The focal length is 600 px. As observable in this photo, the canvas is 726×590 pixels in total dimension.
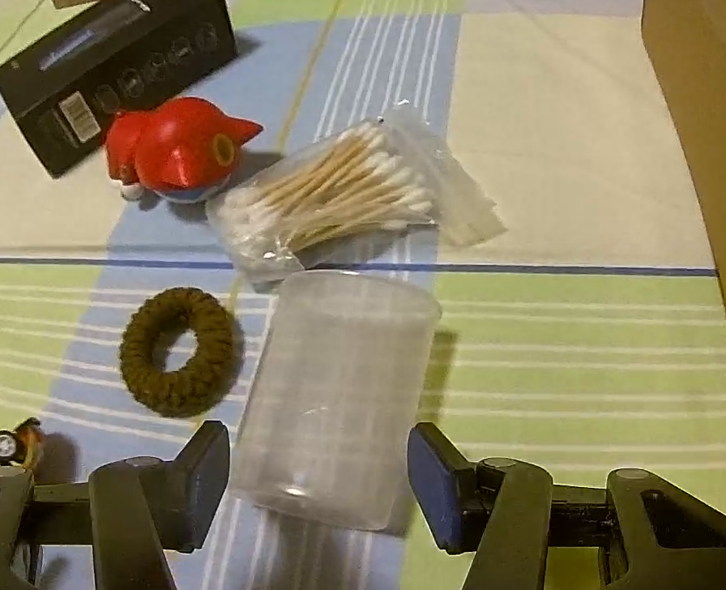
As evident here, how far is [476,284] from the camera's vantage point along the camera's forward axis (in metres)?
0.22

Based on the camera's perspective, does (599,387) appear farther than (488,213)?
No

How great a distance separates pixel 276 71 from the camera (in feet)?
1.02

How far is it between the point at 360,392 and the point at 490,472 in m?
0.09

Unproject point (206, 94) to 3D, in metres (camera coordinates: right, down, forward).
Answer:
(-0.084, -0.110, 0.311)

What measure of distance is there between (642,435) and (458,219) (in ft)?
0.36

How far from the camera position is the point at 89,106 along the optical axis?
0.28 metres

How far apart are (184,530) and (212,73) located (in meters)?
0.28

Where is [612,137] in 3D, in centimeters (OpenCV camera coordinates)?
(11.2, -7.0, 25.0)

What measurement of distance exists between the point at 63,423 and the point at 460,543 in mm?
174

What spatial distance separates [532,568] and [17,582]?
0.06 m

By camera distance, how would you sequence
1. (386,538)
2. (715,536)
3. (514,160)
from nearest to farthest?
(715,536) < (386,538) < (514,160)

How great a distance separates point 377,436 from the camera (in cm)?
18.4

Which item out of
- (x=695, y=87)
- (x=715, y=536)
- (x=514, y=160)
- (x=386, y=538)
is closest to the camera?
(x=715, y=536)

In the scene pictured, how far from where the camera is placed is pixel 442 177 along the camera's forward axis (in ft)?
0.77

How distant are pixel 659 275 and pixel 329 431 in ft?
0.44

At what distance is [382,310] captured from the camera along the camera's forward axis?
0.663 feet

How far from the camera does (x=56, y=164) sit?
0.29 metres

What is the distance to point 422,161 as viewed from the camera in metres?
0.24

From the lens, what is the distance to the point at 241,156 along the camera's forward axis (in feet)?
0.91

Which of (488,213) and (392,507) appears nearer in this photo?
(392,507)

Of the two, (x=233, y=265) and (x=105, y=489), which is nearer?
(x=105, y=489)

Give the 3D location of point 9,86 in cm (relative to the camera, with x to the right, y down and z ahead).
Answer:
(-19.4, -11.7, 28.1)
